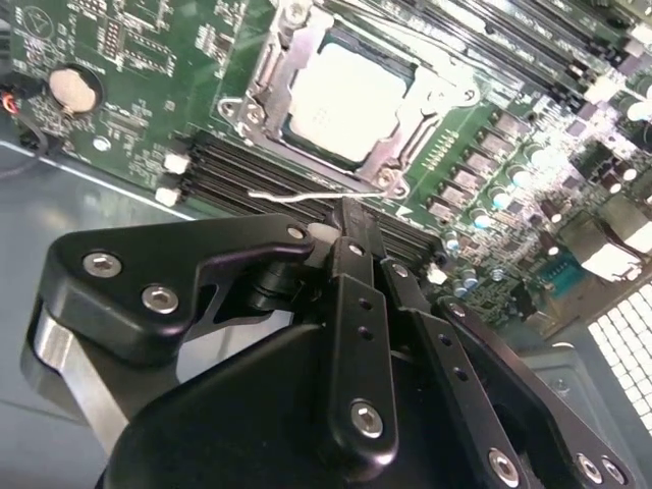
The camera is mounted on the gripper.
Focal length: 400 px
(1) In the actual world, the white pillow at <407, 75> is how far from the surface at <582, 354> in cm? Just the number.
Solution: Can't see any white pillow
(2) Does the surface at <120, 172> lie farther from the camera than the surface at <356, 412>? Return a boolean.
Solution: True
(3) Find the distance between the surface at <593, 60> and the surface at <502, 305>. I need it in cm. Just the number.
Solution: 15.1
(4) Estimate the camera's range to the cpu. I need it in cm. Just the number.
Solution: 17.5
